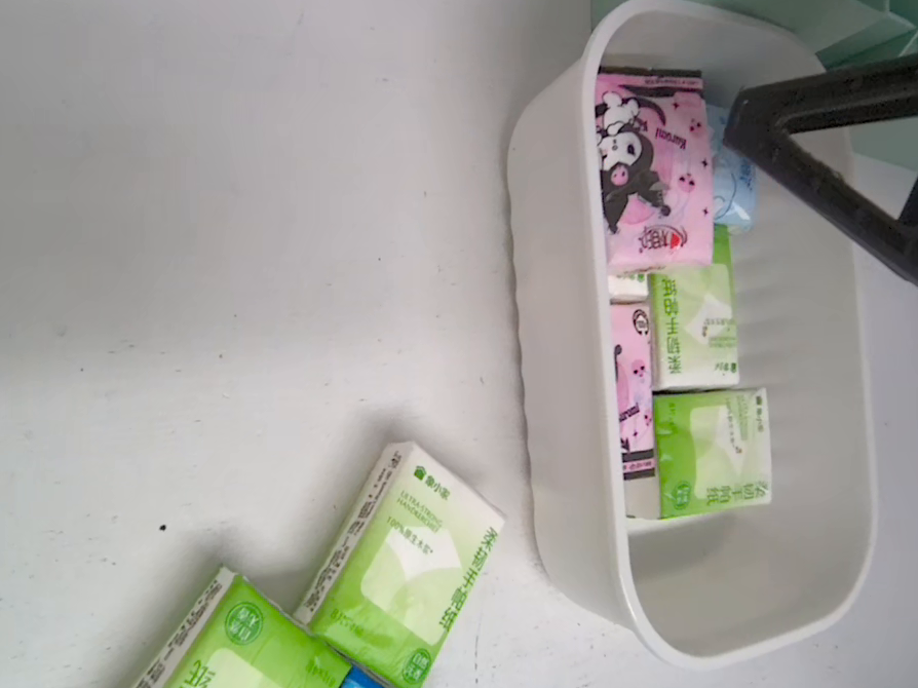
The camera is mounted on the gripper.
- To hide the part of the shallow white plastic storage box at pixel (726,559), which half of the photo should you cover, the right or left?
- right
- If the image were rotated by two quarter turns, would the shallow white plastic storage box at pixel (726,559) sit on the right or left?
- left
